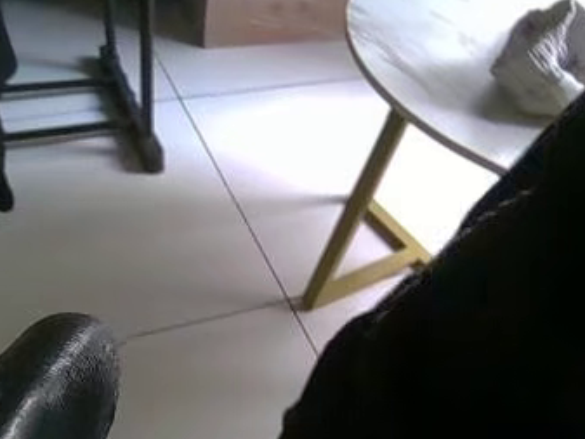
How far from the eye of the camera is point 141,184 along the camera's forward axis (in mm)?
1207

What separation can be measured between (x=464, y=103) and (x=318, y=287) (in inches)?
15.79

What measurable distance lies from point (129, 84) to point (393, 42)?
2.090 ft

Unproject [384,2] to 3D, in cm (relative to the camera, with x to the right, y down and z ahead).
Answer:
(11.4, -26.9, 90.9)

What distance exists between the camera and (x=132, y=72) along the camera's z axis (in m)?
1.421

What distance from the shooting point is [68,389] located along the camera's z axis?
0.079m

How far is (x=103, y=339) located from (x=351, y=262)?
1.100 metres

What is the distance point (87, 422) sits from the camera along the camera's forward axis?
8.3 cm

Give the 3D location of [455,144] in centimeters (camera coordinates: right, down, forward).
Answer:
(16.2, -7.2, 71.5)

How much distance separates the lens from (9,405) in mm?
71

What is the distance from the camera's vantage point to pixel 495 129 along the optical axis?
74.2cm

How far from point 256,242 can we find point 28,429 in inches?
43.07

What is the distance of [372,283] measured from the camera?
1150mm

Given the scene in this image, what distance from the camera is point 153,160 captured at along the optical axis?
1.225 meters

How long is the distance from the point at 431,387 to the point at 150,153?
45.57 inches

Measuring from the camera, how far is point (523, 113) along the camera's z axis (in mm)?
774

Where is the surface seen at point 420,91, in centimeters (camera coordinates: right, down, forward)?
(13.7, -13.5, 77.1)

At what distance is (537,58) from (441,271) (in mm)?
711
